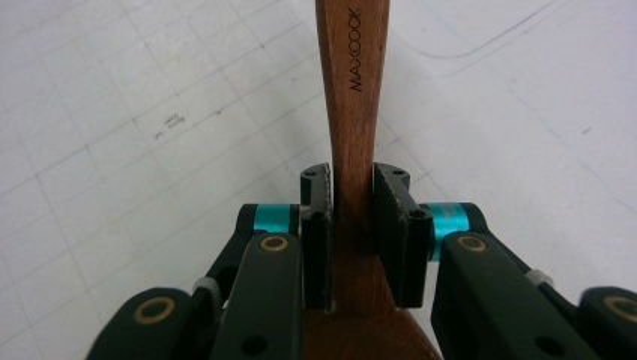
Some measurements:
The direct distance between the wooden spoon at pixel [350, 113] and the surface at [461, 165] works out to 7.7 cm.
The camera sees the surface at [461, 165] at a depth of 14.1 cm.
Seen from the camera, the wooden spoon at pixel [350, 113] lies at a depth of 8.7 cm.
The surface at [173, 285] sits 13.0 cm from the camera.
